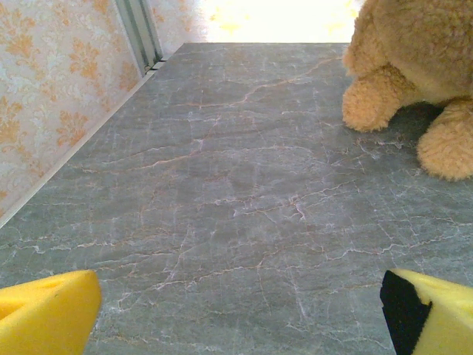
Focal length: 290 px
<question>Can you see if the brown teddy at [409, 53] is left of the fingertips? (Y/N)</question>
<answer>N</answer>
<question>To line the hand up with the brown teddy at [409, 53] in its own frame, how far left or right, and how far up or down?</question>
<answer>11.4 centimeters to the right / 6.3 centimeters up</answer>
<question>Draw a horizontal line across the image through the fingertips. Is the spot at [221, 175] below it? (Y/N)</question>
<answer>N</answer>
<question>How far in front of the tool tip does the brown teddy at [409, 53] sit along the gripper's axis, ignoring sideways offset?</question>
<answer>14.0 centimeters</answer>
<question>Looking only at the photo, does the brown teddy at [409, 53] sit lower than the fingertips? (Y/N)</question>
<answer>N</answer>
